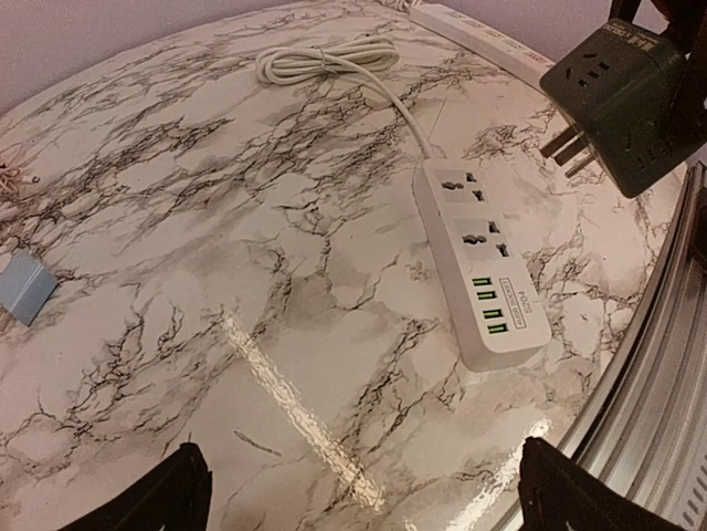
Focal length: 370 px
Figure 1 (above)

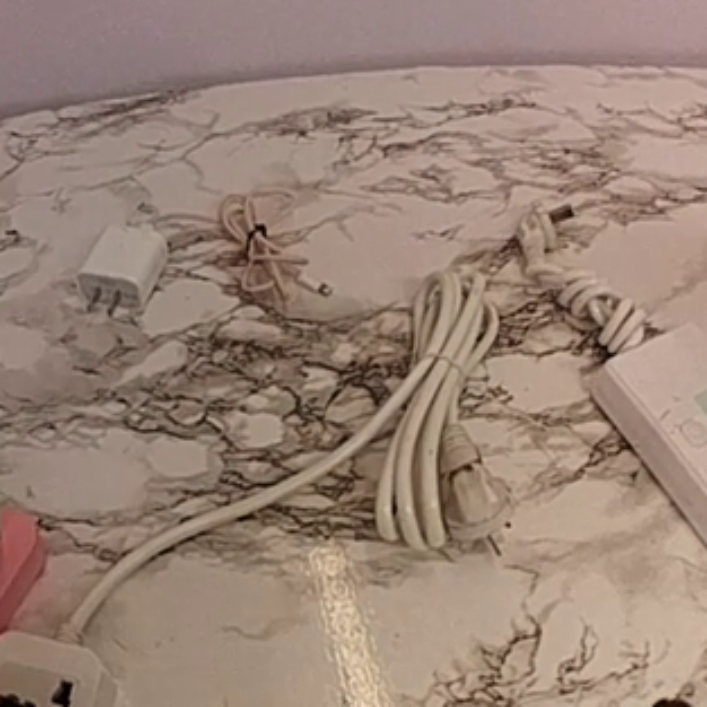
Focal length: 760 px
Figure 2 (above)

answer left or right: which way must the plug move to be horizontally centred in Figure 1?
left

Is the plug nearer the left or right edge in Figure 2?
left

